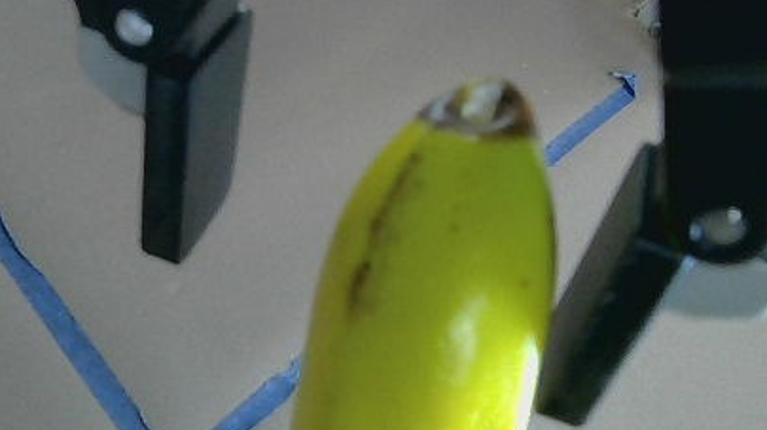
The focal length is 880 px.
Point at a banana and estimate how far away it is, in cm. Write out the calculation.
Pixel: (432, 302)
Endpoints: (308, 344), (533, 386)
Size in the image = √((533 − 308)² + (386 − 344)²) = 229 px
Actual size ≈ 3.0 cm
Depth = focal length × actual size ÷ size in the image = 880 × 3.0 ÷ 229 = 11.5 cm
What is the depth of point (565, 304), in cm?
13.5
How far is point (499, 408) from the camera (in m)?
0.114
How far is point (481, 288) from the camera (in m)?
0.111
